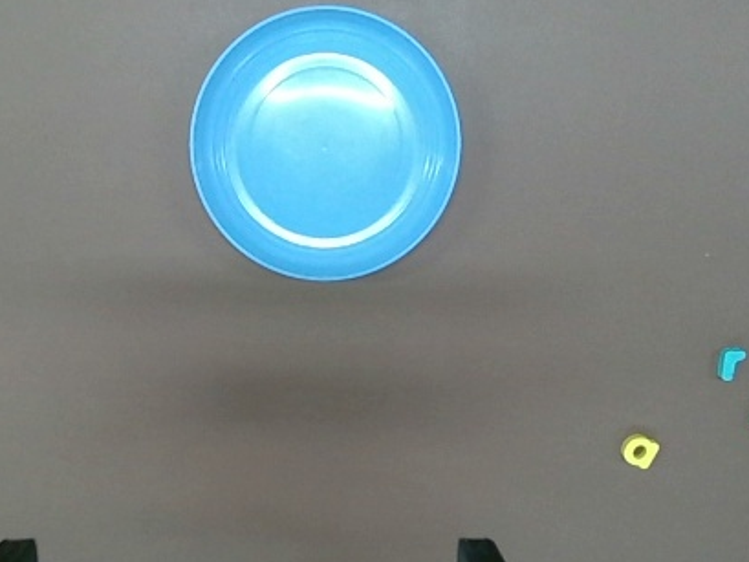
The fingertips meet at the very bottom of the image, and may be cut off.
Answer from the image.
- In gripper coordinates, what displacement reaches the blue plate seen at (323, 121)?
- 0.031 m to the right; 0.153 m up; 0.385 m forward
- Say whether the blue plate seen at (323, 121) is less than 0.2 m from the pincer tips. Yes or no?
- no
